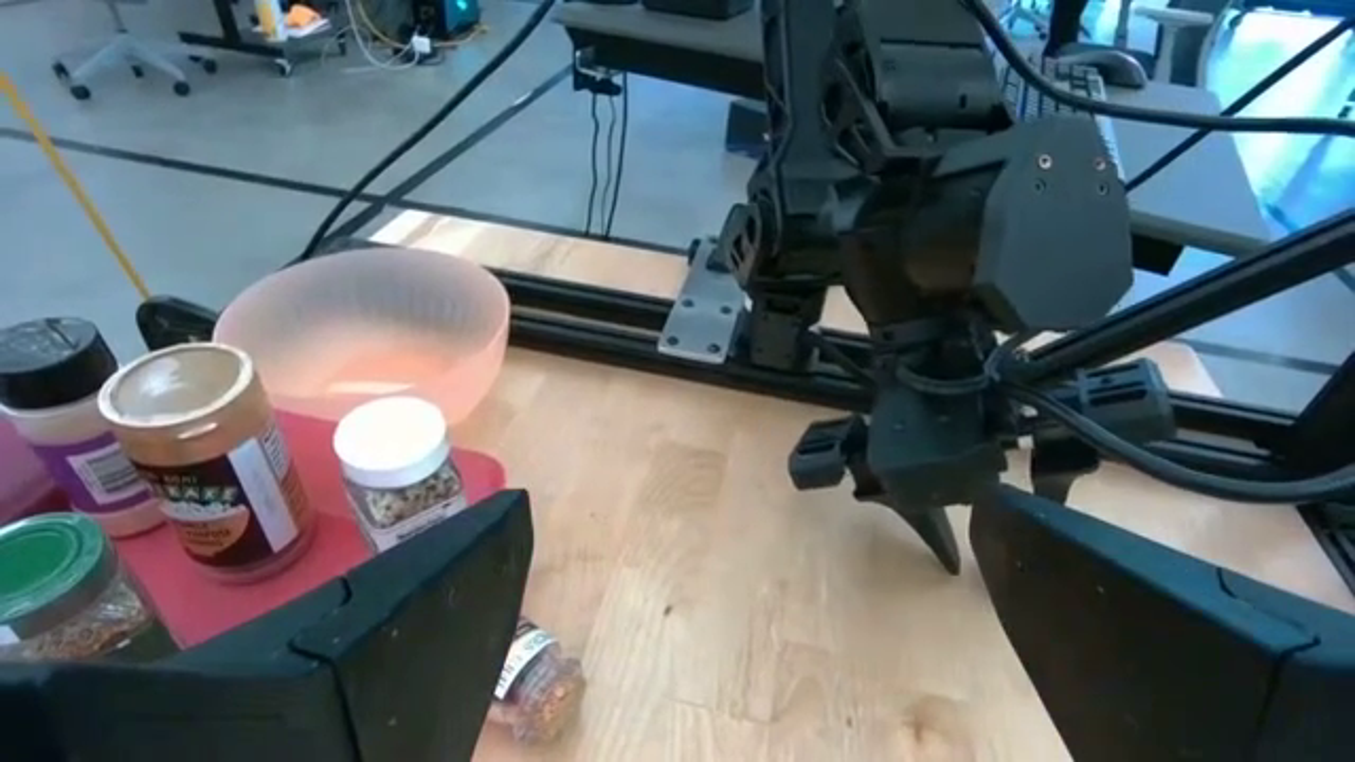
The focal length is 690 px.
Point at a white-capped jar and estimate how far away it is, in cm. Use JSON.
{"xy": [392, 443], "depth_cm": 28.4}
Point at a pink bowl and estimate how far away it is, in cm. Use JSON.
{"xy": [369, 324], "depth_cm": 48.5}
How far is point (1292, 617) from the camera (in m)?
0.06
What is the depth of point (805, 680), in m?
0.33
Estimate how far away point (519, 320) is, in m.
0.52
